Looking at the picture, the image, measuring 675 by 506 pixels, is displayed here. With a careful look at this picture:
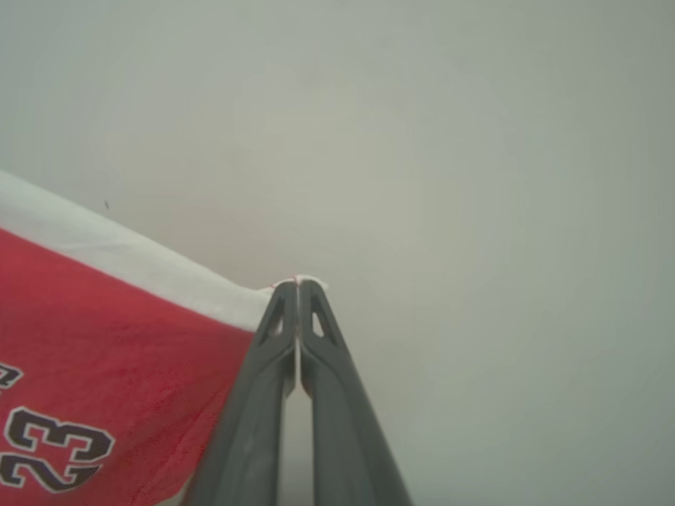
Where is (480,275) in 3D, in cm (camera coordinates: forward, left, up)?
(37.3, -14.6, -2.3)

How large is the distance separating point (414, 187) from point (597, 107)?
0.153 metres

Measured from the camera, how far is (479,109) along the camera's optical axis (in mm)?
323

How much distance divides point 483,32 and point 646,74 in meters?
0.126

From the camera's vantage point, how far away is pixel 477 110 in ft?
1.063

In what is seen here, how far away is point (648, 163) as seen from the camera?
297 millimetres

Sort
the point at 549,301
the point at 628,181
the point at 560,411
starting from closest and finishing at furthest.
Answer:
the point at 628,181 → the point at 549,301 → the point at 560,411

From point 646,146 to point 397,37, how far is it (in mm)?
220

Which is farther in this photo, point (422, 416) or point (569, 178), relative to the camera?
point (422, 416)

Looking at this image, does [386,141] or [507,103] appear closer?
[507,103]

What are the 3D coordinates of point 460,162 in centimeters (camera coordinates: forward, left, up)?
(34.4, -11.3, 8.4)

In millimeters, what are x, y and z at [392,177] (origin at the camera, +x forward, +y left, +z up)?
(366, -55, 75)

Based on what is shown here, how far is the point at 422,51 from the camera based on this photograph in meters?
0.324

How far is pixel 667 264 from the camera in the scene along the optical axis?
32.0cm

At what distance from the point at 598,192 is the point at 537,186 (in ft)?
0.154

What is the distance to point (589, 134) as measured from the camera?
0.980ft

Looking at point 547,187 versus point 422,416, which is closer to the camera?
point 547,187

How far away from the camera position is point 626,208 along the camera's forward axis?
0.309 m

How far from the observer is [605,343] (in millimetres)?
351

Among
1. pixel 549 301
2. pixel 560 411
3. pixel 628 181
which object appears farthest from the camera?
pixel 560 411

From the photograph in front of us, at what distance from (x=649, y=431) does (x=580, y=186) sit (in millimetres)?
285

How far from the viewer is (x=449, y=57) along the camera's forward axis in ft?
1.047
